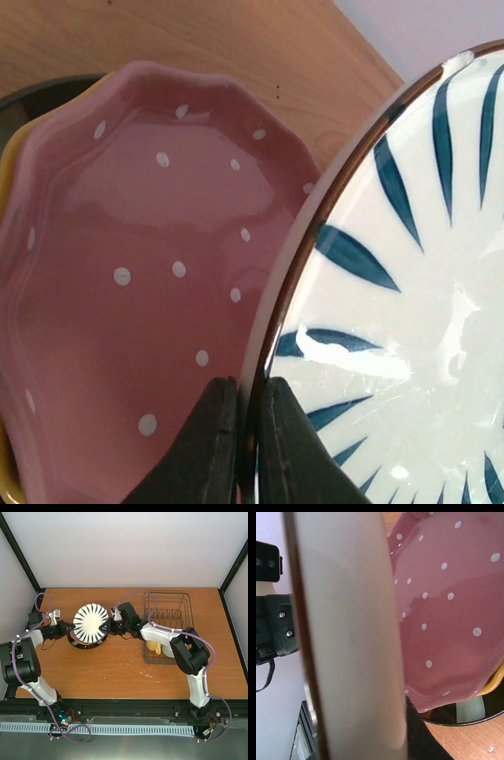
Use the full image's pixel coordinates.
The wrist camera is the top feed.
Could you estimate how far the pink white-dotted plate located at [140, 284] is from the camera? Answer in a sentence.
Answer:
As far as I can tell, the pink white-dotted plate located at [140, 284] is 143 mm from the camera.
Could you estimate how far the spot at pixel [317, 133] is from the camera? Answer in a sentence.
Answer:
As far as I can tell, the spot at pixel [317, 133] is 377 mm from the camera.
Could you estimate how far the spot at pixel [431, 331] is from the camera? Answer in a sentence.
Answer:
As far as I can tell, the spot at pixel [431, 331] is 143 mm from the camera.
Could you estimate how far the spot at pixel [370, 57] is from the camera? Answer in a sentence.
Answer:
As far as I can tell, the spot at pixel [370, 57] is 546 mm from the camera.
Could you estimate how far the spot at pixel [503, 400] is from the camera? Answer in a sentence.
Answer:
As far as I can tell, the spot at pixel [503, 400] is 170 mm from the camera.
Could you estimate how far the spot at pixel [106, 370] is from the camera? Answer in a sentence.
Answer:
As far as I can tell, the spot at pixel [106, 370] is 126 mm from the camera.
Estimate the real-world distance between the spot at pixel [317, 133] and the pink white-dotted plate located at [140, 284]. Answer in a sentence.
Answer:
Measured point to point, the spot at pixel [317, 133] and the pink white-dotted plate located at [140, 284] are 280 mm apart.
